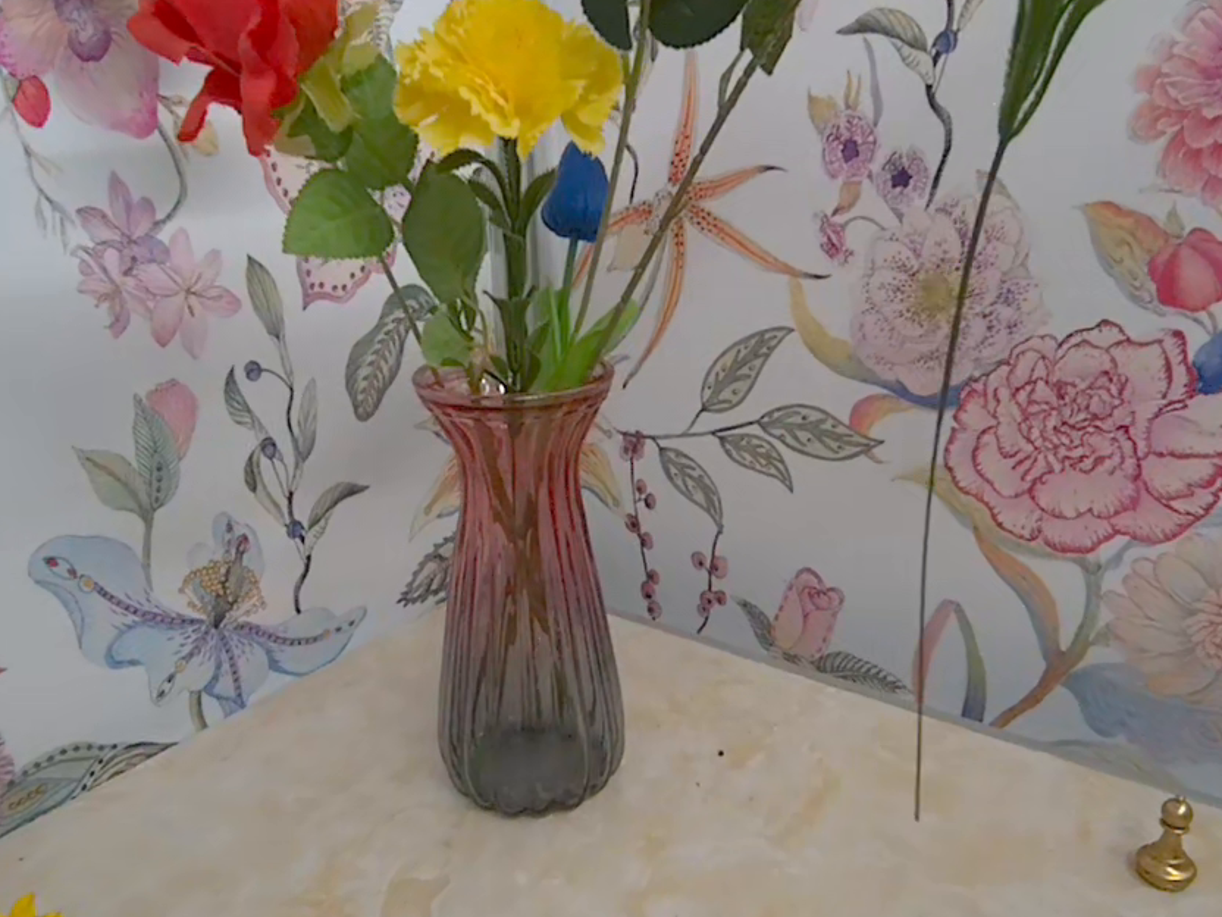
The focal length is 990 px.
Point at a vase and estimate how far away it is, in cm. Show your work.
Position in the image: (536, 736)
Edges: (513, 395), (530, 814)
Size in the image = √((530 - 513)² + (814 - 395)²) = 419 px
True size ≈ 20.5 cm
Distance = focal length × true size / size in the image = 990 × 20.5 / 419 = 48.4 cm
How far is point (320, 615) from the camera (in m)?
0.70
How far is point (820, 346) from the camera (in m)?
0.67
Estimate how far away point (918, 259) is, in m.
0.61
